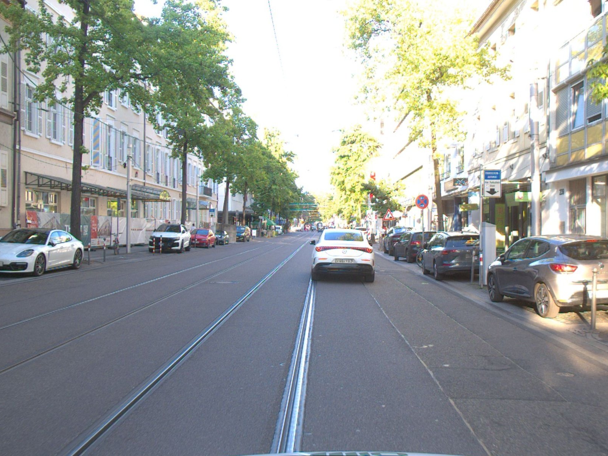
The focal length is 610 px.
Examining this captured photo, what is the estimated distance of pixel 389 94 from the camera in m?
23.4

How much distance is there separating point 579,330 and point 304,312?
4642mm

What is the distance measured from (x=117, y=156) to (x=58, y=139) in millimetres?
9386

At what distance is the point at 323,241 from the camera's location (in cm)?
1704

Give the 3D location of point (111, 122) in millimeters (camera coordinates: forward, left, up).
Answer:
(41742, 12958, 6765)

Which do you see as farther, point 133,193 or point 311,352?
point 133,193

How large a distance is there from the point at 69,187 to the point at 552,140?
2271 centimetres

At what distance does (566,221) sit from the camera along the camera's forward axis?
21.9 m

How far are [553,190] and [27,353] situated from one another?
20174 millimetres

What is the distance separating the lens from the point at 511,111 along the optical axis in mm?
28697

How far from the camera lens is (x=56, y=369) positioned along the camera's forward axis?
22.3ft

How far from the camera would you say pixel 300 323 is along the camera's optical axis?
988cm

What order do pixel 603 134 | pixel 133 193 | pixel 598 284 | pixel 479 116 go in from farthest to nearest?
pixel 133 193
pixel 479 116
pixel 603 134
pixel 598 284

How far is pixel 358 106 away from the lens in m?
26.4

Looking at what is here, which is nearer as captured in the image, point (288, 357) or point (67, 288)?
point (288, 357)

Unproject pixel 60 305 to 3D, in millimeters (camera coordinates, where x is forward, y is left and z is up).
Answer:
(12340, 4814, -1465)

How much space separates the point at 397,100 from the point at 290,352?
56.7ft

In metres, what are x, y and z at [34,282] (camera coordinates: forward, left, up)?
(18.43, 7.94, -1.52)

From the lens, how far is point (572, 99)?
21.2 m

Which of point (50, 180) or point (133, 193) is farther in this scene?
point (133, 193)

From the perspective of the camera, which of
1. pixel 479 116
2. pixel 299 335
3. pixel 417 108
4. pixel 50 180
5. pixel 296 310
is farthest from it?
pixel 479 116

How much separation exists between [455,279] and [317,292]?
5999mm

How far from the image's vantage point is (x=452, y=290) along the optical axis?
15.9 m
